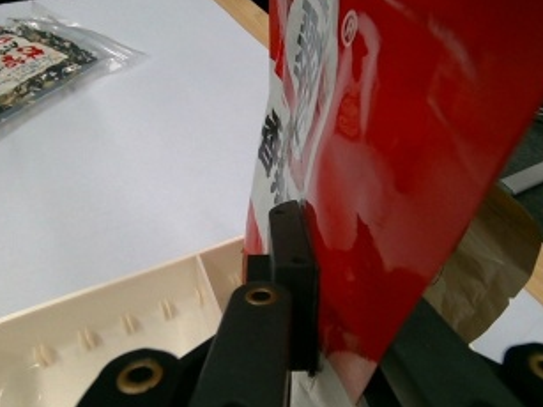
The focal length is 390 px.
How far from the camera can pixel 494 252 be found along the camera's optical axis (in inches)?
4.88

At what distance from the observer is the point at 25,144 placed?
359 millimetres

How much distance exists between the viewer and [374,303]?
0.06 meters

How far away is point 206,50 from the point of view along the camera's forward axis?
494 mm

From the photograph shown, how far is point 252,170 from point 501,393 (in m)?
0.32

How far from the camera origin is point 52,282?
0.895 ft

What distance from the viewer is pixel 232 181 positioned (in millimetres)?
349

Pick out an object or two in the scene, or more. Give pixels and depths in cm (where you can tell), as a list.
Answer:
- red bag (414,142)
- tray (73,347): 23.5 cm

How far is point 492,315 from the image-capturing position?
135 mm

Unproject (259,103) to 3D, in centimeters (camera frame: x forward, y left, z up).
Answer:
(42.8, 1.4, 11.1)

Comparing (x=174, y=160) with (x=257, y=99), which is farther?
(x=257, y=99)

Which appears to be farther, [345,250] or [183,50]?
[183,50]

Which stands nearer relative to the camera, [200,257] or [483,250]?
[483,250]

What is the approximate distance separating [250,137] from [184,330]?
0.21m

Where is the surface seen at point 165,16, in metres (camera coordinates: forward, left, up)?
(0.544, 0.151, 0.266)

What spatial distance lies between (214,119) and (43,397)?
0.28m

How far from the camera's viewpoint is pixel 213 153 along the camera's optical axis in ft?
1.22

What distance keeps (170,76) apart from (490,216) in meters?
0.41
